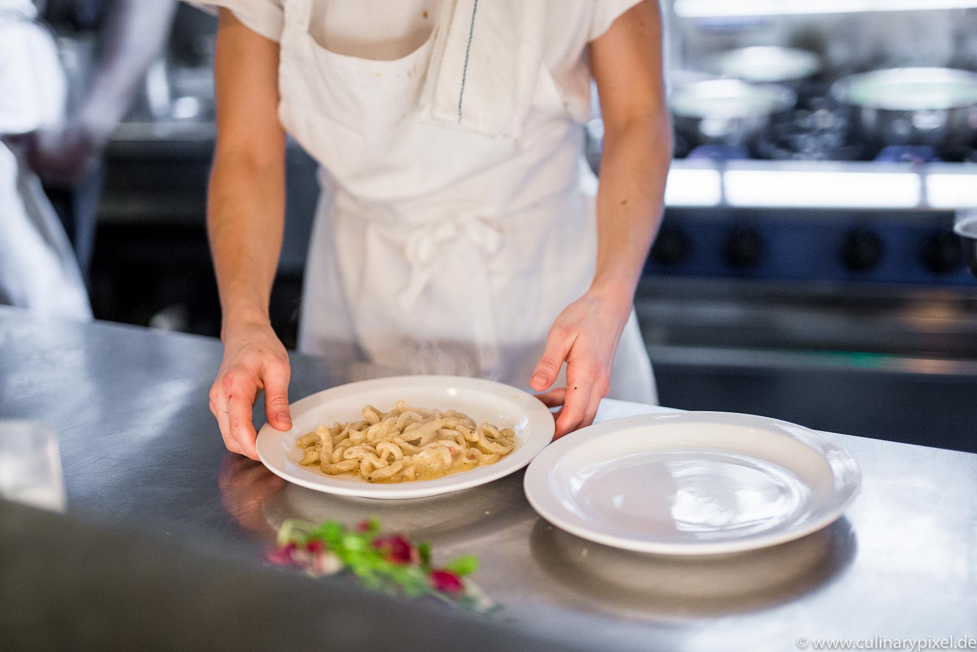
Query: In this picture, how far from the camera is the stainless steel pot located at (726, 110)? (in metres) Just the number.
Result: 2.41
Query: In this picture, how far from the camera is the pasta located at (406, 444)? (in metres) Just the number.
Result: 1.17
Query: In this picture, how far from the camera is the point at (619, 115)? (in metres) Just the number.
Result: 1.46
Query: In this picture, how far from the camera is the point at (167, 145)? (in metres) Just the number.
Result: 2.85
